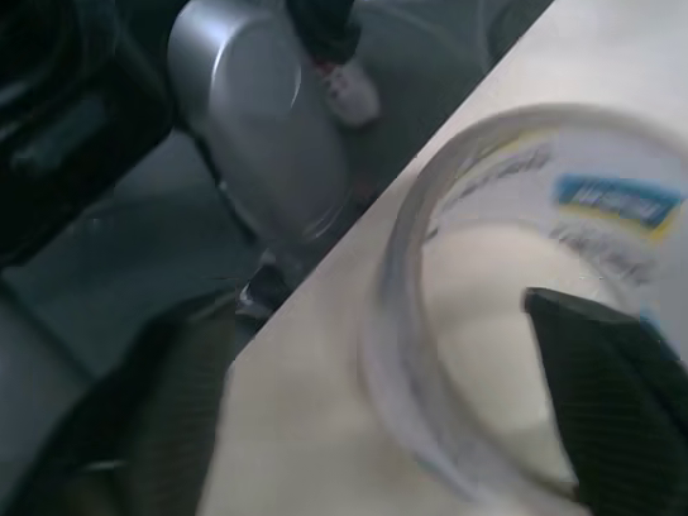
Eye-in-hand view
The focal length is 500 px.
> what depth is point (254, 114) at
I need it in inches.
about 13.3 in
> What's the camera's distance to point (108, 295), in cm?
about 82.4 cm
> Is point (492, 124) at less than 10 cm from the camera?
no
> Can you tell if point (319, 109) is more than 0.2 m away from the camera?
yes
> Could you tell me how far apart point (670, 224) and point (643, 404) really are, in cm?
about 8.5 cm
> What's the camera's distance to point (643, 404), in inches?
about 2.5 in
